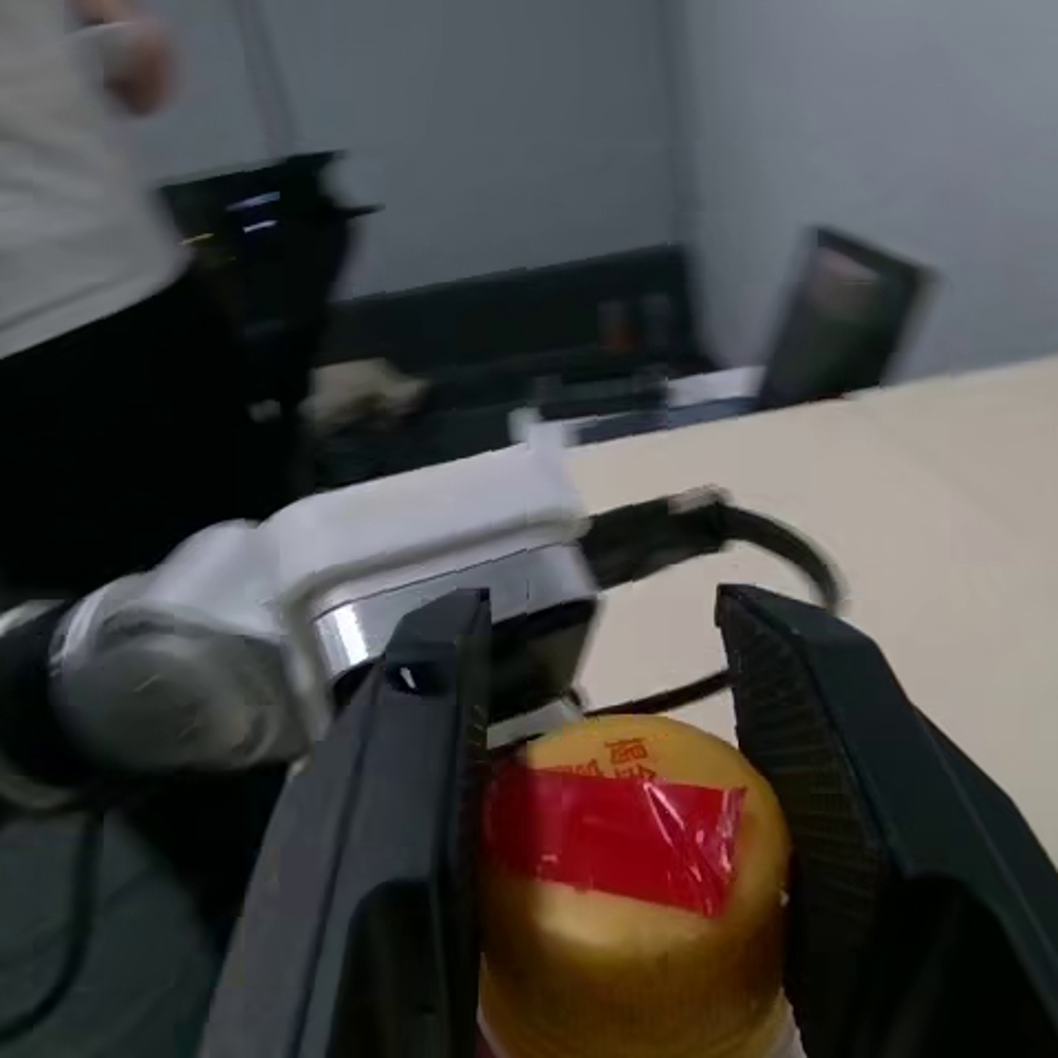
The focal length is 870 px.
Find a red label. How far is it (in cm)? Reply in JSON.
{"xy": [638, 836], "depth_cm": 7.4}
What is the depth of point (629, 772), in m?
0.079
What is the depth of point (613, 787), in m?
0.077
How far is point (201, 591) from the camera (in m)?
0.228
